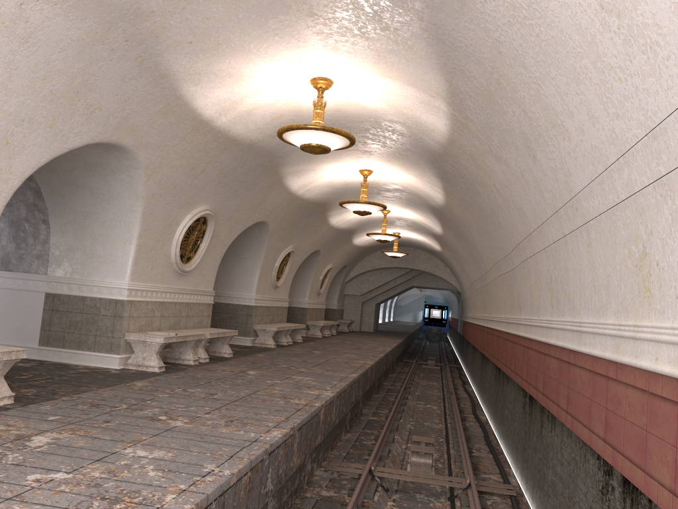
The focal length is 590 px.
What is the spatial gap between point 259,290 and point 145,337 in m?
6.29

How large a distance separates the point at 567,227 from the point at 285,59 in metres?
3.78

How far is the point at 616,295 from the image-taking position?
12.9 feet

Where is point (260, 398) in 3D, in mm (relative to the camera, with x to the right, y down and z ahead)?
(-924, 1696, 6915)

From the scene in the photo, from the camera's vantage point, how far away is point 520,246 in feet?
25.6

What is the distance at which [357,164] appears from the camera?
11.8m

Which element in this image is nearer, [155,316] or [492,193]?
[492,193]

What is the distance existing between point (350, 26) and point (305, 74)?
1.57 m

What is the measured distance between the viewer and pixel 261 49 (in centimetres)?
661

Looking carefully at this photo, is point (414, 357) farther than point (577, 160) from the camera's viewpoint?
Yes

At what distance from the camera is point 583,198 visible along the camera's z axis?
4.44 metres

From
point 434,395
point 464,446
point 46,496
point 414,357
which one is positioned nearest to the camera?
point 46,496

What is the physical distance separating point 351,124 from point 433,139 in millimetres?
1476

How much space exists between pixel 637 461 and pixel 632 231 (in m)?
1.34

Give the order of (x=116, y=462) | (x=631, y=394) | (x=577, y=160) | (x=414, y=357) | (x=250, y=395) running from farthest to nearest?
1. (x=414, y=357)
2. (x=250, y=395)
3. (x=577, y=160)
4. (x=116, y=462)
5. (x=631, y=394)

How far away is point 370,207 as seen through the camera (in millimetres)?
11945

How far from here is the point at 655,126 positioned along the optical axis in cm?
294

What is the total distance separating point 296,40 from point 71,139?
264 centimetres

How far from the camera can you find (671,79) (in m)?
2.64

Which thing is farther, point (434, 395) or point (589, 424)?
point (434, 395)

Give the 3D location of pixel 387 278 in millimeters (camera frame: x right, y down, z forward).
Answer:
(2262, 1123, 27289)

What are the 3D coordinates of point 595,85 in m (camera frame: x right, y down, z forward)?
(1.51, -1.00, 3.46)

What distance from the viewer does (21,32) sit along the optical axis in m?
4.89
